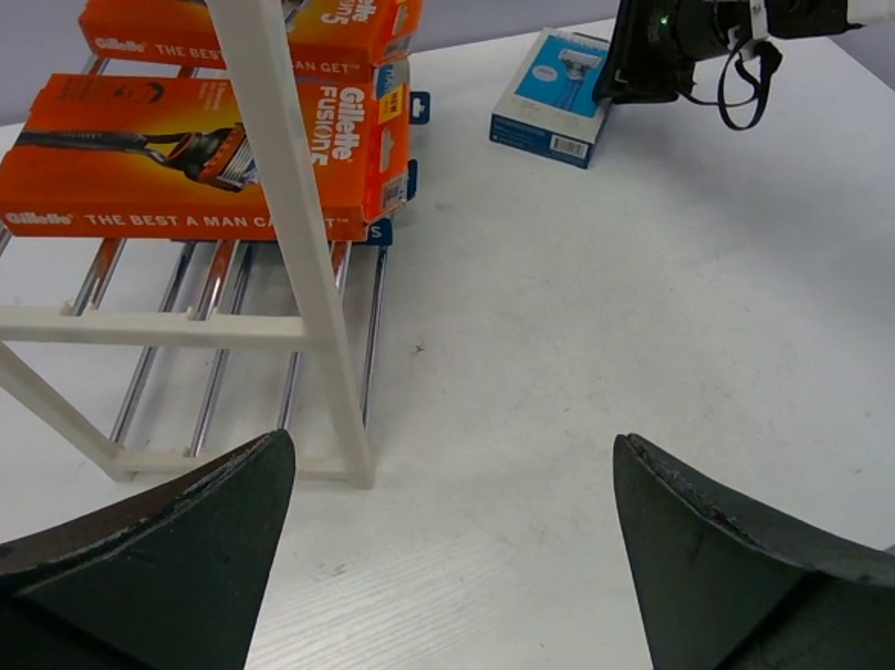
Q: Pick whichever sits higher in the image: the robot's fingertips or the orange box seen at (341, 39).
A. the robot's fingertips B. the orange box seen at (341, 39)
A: B
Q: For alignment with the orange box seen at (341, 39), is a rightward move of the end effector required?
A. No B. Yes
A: A
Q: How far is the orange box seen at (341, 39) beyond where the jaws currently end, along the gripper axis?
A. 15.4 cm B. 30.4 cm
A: B
